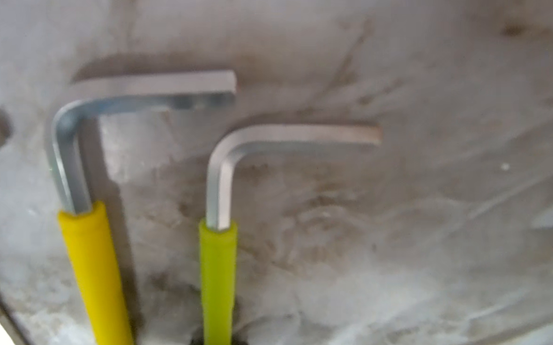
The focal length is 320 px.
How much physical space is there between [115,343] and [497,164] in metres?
0.100

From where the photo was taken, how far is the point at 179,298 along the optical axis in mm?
81

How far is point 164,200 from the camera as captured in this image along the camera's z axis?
0.068 meters

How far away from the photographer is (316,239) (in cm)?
8.0

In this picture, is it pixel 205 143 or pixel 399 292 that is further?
pixel 399 292

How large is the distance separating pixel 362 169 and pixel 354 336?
5.3 cm

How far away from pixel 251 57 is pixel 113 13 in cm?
2.5

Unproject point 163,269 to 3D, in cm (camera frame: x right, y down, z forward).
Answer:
(-2.9, 2.3, 7.6)

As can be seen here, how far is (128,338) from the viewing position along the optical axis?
0.254ft

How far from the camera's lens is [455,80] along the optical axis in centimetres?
6.9

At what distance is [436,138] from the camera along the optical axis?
74 millimetres

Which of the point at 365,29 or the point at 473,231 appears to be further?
the point at 473,231

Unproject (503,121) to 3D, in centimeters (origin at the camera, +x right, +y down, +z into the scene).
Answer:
(4.6, -1.0, 7.5)

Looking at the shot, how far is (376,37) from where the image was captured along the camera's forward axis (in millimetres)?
62

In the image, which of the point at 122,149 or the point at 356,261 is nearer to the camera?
the point at 122,149

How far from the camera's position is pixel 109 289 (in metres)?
0.068

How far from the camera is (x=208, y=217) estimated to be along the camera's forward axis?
68 millimetres

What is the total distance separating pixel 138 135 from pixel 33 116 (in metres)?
0.021

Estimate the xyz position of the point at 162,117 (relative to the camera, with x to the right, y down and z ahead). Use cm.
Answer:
(-2.3, -1.0, 6.0)

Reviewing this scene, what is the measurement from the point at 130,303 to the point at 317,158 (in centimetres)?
6.0

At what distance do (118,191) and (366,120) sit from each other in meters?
0.054
